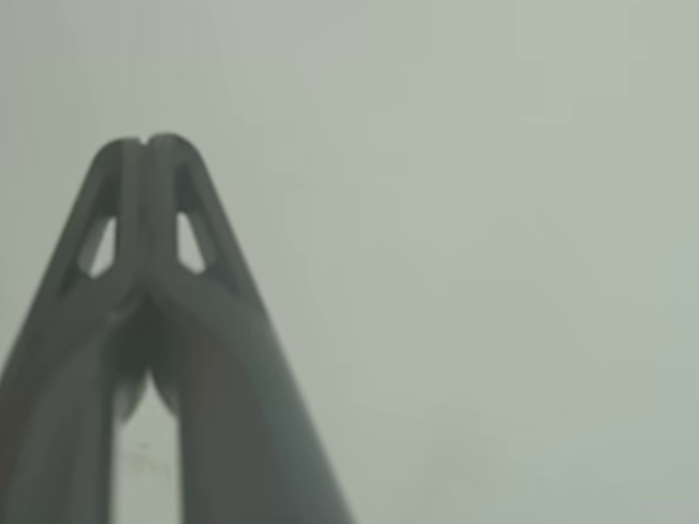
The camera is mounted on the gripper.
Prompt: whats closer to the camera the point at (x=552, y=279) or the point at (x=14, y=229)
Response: The point at (x=14, y=229).

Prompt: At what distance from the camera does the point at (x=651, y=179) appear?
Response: 78.4 cm.

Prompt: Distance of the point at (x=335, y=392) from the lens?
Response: 92.8 cm.

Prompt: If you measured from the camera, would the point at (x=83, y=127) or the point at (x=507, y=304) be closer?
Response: The point at (x=83, y=127).

